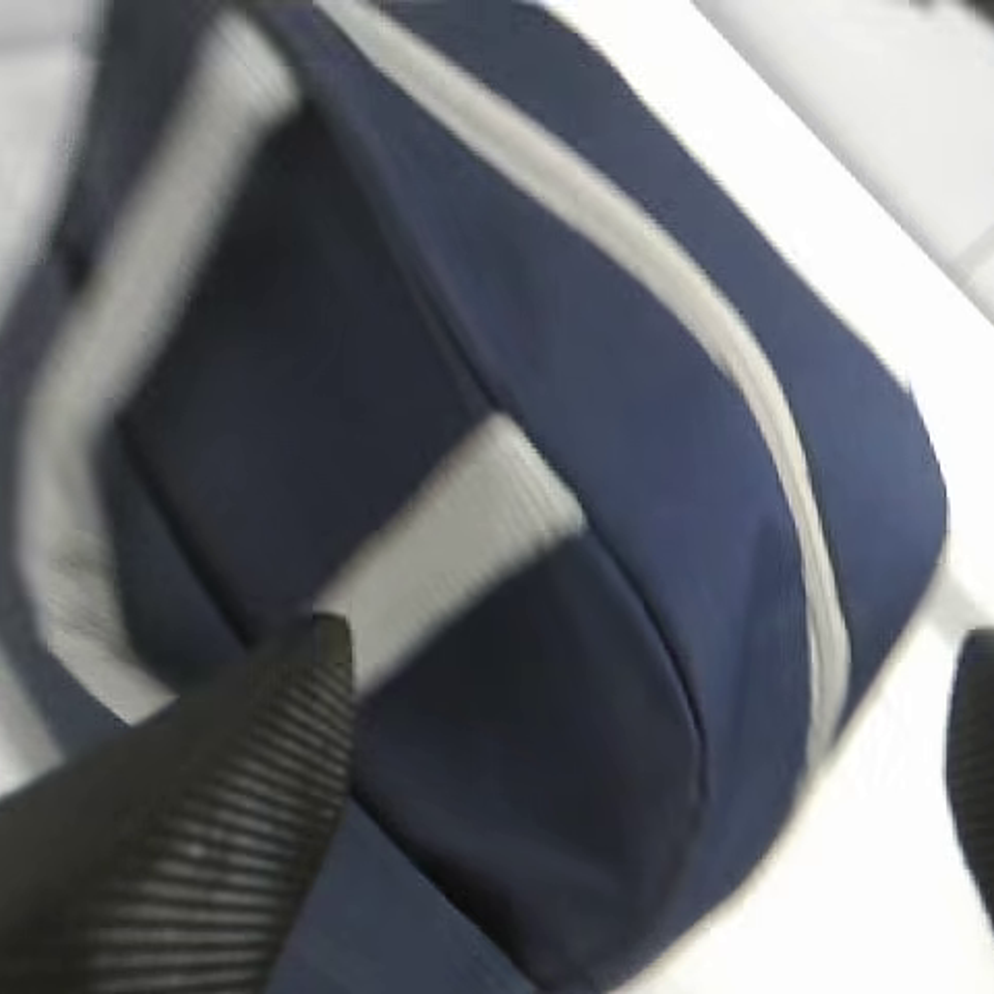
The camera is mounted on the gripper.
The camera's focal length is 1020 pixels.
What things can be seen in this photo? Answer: A navy blue bag with light grey straps and a pale zipper, a white surface beneath it, and black ribbed gripper fingers.
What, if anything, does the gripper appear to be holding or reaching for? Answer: A strap or handle
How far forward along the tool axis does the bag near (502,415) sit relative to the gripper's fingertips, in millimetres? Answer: approximately 54 millimeters
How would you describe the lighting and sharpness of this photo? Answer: The photo is brightly lit with overexposed white areas, and it is somewhat blurry.
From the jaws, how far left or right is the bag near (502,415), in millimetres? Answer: left by 25 millimeters
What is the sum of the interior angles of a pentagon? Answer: 540 degrees
